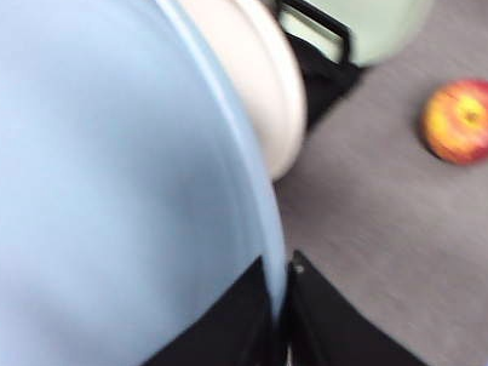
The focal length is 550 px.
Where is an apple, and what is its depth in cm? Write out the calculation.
Location: (468, 124)
Edges: (455, 82), (481, 159)
Span in the image = sqrt((481 - 455)**2 + (159 - 82)**2) = 81 px
Actual span ~ 7.0 cm
Depth = focal length * actual span / span in the image = 550 * 7.0 / 81 = 47.5 cm
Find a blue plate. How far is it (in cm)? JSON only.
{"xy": [80, 193], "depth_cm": 17.8}
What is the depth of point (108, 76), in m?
0.160
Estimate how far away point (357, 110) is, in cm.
56.1
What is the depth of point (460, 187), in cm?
50.3
